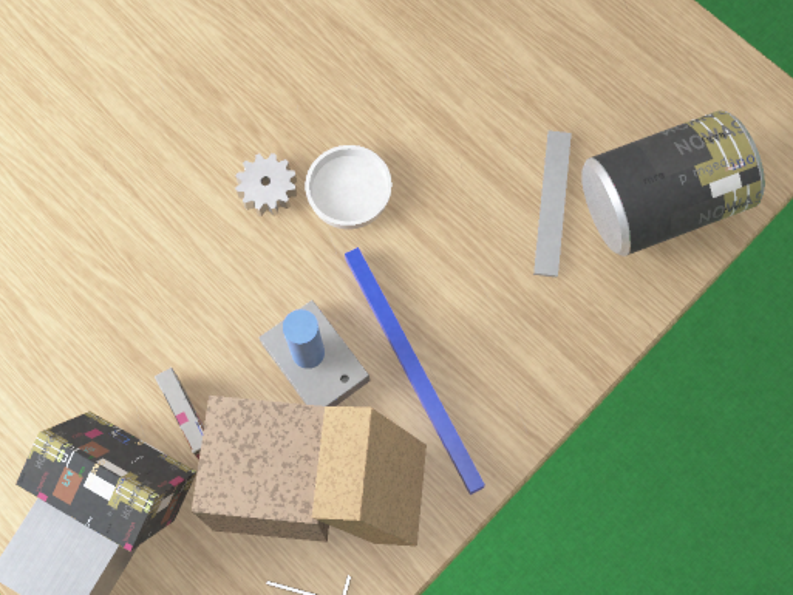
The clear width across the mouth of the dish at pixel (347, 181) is 58 millimeters.
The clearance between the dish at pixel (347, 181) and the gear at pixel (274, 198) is 7 millimeters.
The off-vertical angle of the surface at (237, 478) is 90°.
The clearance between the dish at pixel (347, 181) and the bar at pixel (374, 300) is 17 millimeters.
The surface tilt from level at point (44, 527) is 0°.
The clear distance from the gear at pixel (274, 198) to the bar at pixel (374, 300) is 59 millimeters.
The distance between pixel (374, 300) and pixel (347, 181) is 98 millimeters.
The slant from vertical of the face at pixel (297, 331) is 89°.
